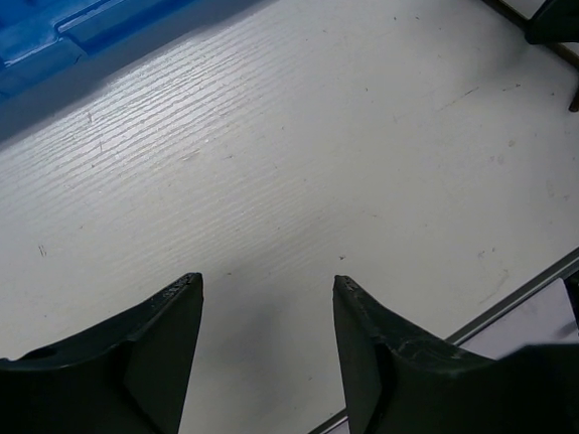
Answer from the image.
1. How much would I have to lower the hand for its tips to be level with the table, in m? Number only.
0.110
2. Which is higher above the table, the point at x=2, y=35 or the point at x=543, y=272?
point at x=2, y=35
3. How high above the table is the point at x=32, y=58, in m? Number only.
0.051
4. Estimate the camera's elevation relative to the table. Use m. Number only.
0.254
